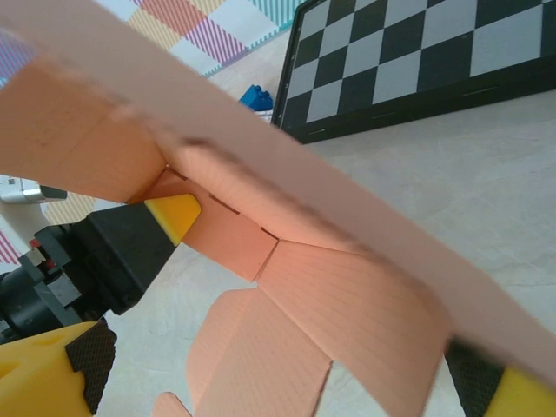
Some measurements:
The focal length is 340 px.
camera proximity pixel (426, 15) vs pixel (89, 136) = Pixel (89, 136).
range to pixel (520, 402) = 6.6 cm.
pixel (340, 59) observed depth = 34.7 cm.
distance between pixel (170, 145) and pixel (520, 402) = 16.1 cm.
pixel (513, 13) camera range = 23.1 cm.
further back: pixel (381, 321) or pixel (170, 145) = Pixel (170, 145).
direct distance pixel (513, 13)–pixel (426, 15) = 7.1 cm.
